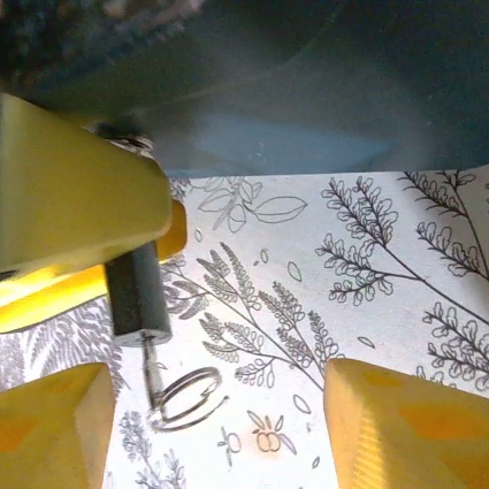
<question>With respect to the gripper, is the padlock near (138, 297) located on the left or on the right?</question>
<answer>left</answer>
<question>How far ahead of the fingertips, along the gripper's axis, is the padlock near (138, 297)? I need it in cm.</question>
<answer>1.1 cm</answer>
